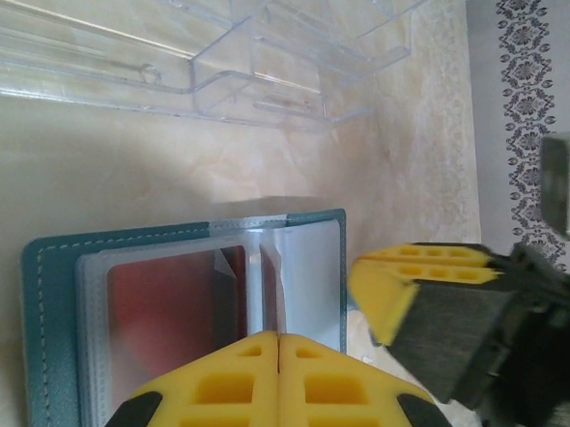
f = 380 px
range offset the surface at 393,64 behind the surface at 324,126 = 10.4 cm
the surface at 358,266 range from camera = 18.6 cm
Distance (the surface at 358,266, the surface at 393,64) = 21.5 cm
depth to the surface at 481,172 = 67.1 cm
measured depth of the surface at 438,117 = 43.3 cm
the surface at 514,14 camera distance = 64.7 cm
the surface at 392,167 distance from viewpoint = 30.6 cm
